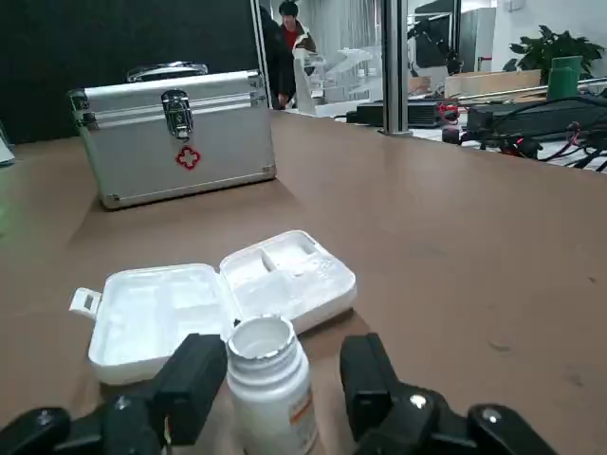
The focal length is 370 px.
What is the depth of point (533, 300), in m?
0.231
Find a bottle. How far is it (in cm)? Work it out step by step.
Pixel: (268, 367)
Opposite edges: (232, 391), (310, 381)
Apparent size = √((310 - 232)² + (391 - 381)²) = 79 px
Real size ≈ 3.0 cm
Depth = focal length · real size / apparent size = 370 · 3.0 / 79 = 14.1 cm
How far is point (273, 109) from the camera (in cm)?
177.2
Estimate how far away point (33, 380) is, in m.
0.210
